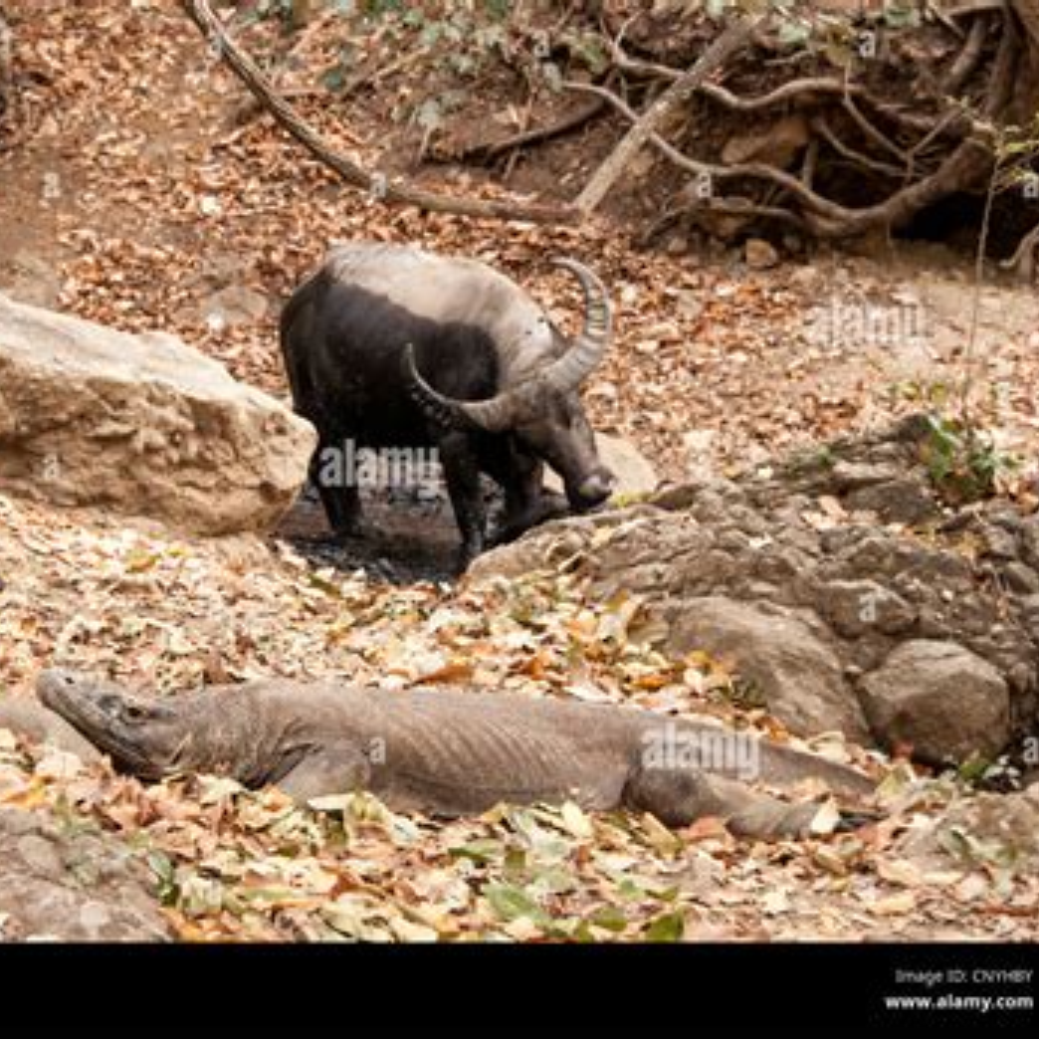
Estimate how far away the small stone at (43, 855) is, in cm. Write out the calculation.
Edges: (19, 855), (61, 855)
Actual size ≈ 11.3 cm
Size in the image = 61 − 19 = 42 px
Focal length ≈ 2350 px
Depth = focal length × actual size ÷ size in the image = 2350 × 11.3 ÷ 42 = 632.3 cm
